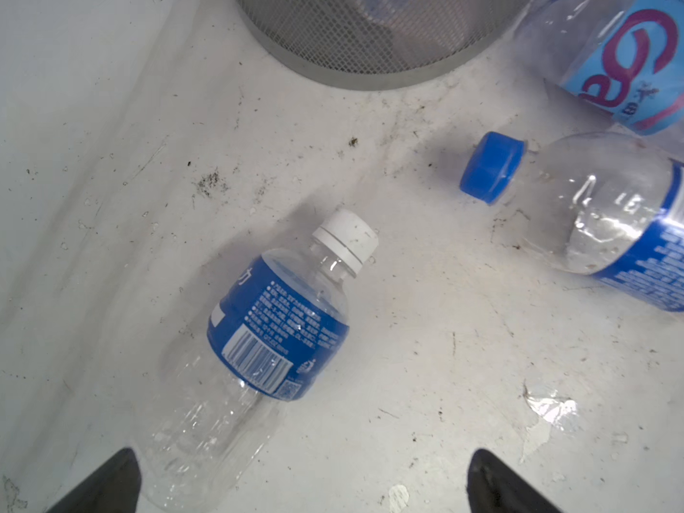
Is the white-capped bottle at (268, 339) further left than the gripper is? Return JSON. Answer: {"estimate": true}
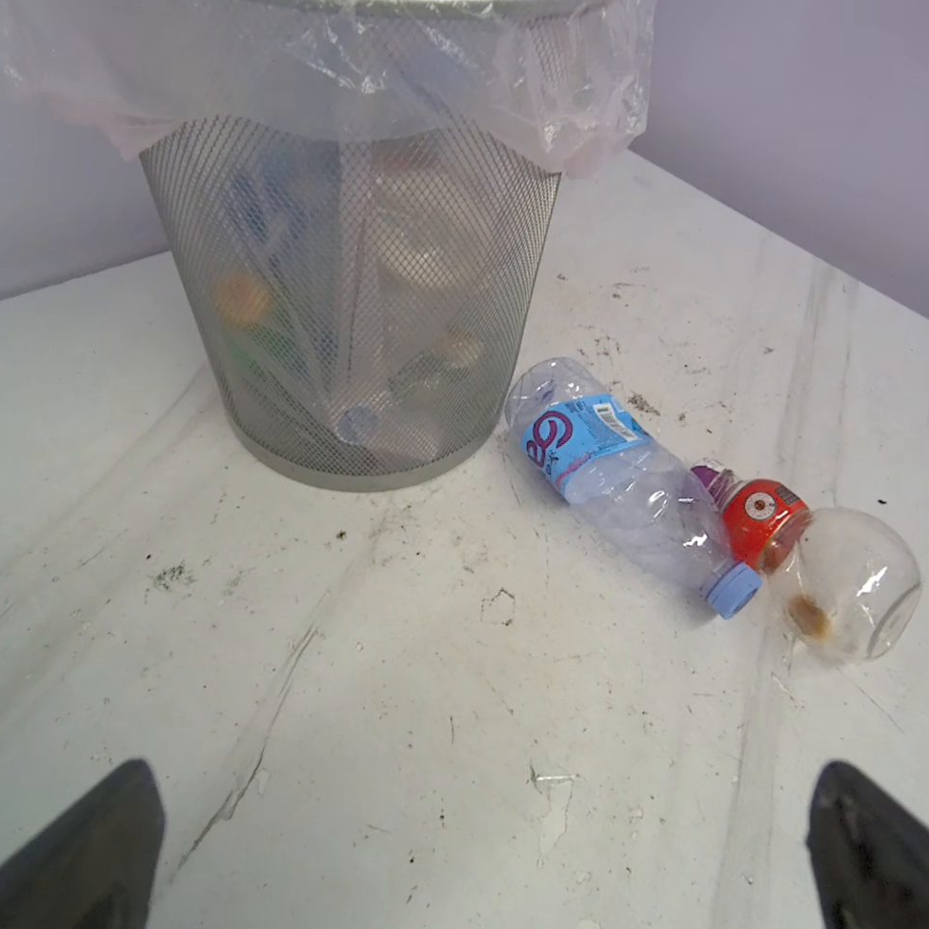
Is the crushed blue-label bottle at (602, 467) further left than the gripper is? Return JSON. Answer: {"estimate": false}
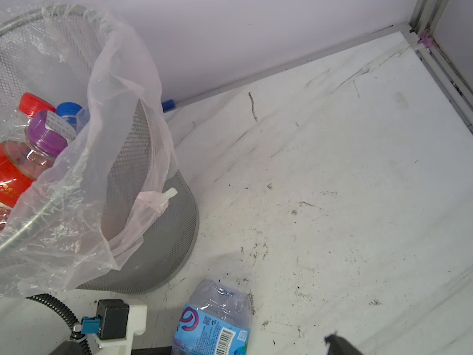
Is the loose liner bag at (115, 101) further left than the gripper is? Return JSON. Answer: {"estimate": true}
